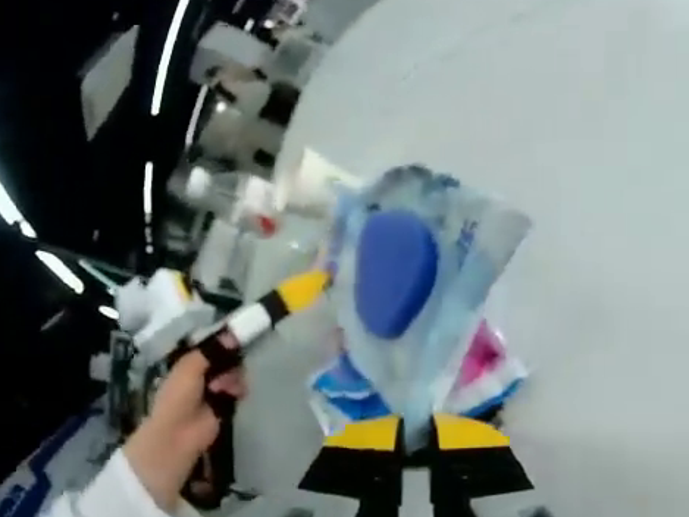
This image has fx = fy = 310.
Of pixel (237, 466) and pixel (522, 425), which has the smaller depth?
pixel (522, 425)

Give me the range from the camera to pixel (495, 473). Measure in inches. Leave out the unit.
2

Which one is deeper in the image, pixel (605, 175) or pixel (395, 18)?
pixel (395, 18)

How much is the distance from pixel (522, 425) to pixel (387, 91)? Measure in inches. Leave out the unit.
16

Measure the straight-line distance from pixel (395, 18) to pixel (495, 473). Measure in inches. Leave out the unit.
26

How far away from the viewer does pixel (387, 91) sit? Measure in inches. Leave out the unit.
14

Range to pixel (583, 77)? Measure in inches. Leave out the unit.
5

